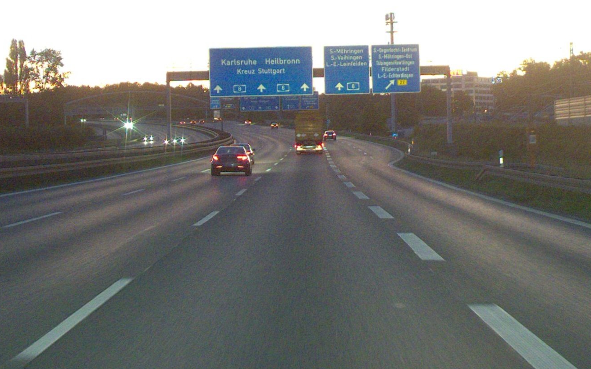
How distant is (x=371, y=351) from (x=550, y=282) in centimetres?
574

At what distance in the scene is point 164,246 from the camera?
22471 millimetres

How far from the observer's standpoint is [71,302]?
1465cm

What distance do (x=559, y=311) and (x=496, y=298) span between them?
1.23m

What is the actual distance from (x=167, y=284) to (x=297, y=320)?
143 inches

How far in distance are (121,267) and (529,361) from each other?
876cm

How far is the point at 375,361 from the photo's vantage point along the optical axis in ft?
35.4

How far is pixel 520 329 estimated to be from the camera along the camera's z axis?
12.7 metres

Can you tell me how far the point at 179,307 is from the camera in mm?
14237

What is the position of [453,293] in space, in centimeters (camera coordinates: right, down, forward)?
(160, 110, 1558)

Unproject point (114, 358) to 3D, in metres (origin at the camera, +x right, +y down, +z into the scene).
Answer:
(-1.27, 1.22, 10.90)

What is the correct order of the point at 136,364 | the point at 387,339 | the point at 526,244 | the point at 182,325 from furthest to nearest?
the point at 526,244 → the point at 182,325 → the point at 387,339 → the point at 136,364

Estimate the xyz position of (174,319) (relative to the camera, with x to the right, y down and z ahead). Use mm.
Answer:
(-1037, 1149, 13310)

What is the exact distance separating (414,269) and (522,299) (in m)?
3.64

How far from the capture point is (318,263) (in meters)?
19.4

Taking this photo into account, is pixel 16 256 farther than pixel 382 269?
Yes

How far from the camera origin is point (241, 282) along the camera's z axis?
16656mm

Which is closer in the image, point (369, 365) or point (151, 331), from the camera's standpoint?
point (369, 365)

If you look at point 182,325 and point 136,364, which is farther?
point 182,325

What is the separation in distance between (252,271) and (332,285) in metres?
1.87

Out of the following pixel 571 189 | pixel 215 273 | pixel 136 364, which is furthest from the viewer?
pixel 571 189

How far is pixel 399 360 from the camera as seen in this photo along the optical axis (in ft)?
35.7

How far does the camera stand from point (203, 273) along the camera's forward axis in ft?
58.8
